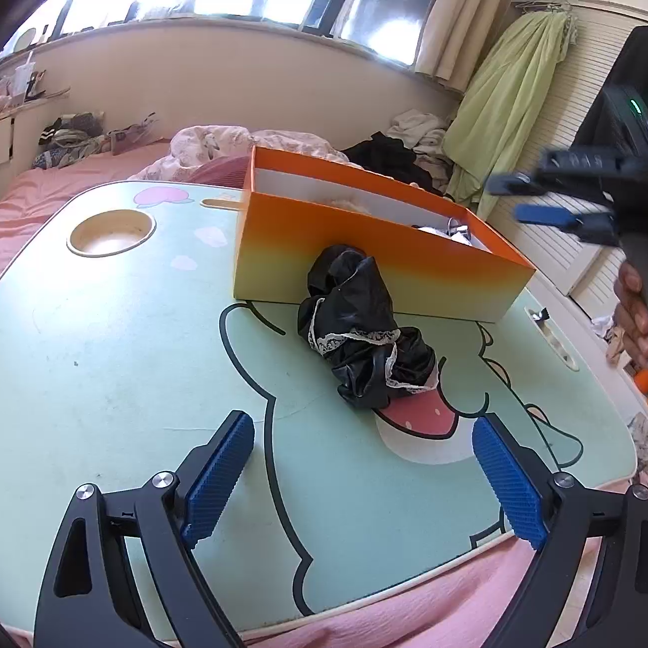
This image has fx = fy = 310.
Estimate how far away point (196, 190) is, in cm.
26.5
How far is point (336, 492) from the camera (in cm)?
11.8
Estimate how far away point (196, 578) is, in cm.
4.1
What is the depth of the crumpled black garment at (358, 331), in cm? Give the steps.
Real size ≈ 4.6 cm
Edge pixels: (321, 356), (393, 309)
Size in pixels = √((393 - 321)² + (356 - 309)²) = 86 px
Depth = focal length · real size / size in pixels = 310 · 4.6 / 86 = 16.6 cm
